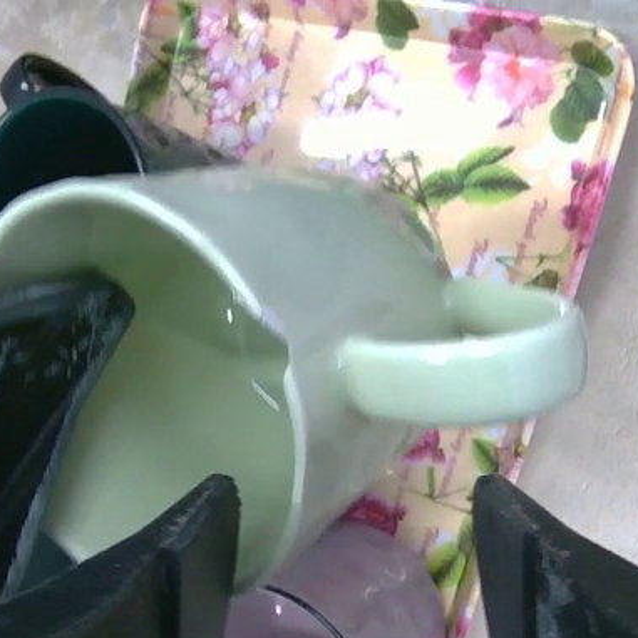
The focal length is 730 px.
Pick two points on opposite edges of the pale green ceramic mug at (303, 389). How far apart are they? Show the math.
True size: about 7.2 cm
Opposite edges: (232, 168), (342, 509)
Apparent size = sqrt((342 - 232)^2 + (509 - 168)^2) = 358 px
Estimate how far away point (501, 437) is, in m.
0.28
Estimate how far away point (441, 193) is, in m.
0.28
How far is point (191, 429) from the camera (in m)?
0.19
